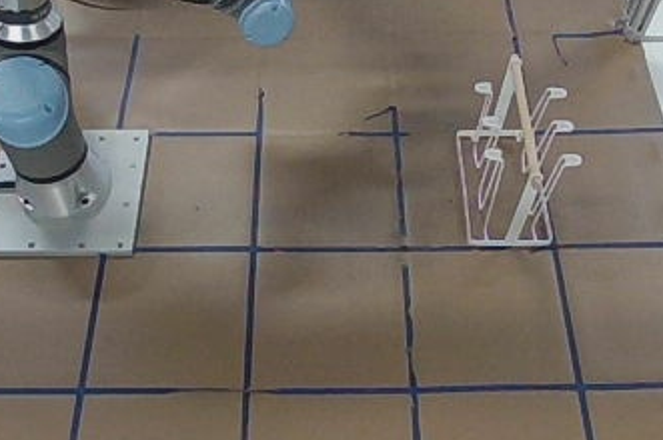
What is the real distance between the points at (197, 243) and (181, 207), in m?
0.078
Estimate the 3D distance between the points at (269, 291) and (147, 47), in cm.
58.8
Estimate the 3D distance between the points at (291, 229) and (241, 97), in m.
0.304
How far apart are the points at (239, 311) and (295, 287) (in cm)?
9.5
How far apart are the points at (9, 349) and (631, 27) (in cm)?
122.5
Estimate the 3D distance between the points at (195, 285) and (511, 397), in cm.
50.4
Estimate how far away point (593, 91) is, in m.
1.341
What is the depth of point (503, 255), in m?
1.173
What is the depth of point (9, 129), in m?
1.025
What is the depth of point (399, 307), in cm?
112.1
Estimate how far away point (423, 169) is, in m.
1.259
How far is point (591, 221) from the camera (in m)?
1.198
